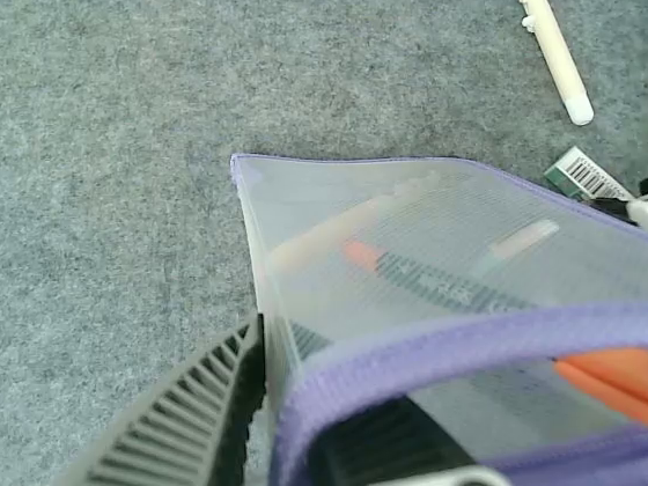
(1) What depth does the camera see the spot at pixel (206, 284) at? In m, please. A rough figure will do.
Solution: About 0.28m.
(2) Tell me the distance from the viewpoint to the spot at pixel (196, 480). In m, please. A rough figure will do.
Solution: I'd say 0.08m.
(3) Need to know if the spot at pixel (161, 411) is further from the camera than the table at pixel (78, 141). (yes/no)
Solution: No.
